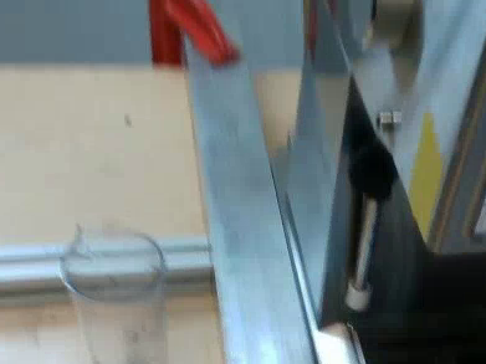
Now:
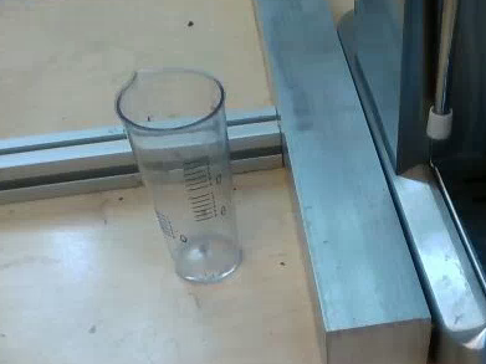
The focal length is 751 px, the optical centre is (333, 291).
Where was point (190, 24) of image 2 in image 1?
[128, 120]
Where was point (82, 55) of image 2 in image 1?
[17, 147]
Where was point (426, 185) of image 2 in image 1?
[344, 345]
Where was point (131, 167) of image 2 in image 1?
[63, 288]
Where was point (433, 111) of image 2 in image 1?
[353, 286]
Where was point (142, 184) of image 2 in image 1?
[74, 304]
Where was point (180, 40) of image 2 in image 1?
[118, 138]
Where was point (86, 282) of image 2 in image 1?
out of view
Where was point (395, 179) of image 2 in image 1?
[316, 334]
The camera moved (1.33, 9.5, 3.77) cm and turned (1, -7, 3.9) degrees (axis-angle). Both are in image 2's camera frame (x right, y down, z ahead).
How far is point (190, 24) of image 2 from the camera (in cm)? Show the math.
Match in image 1: (128, 120)
Lens distortion: small
With the camera's turn undone = (128, 120) rotated by (-1, 7, -3.9) degrees = (214, 149)
Parallax in y = 149 - 24 = 125 px
Pixels from centre = 149 - 291 = -142 px
Depth = (focal length * move down - pixels from centre * move ahead) / parallax = (751 * 9.5 - (-142) * 3.77) / 125 = (7134.5 - (-535.34)) / 125 = 7669.84 / 125 = 61.4 cm
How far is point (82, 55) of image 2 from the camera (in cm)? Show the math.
Match in image 1: (17, 147)
Lens distortion: small
With the camera's turn undone = (17, 147) rotated by (-1, 7, -3.9) degrees = (113, 184)
Parallax in y = 184 - 55 = 129 px
Pixels from centre = 184 - 291 = -107 px
Depth = (focal length * move down - pixels from centre * move ahead) / parallax = (751 * 9.5 - (-107) * 3.77) / 129 = (7134.5 - (-403.39)) / 129 = 7537.89 / 129 = 58.4 cm
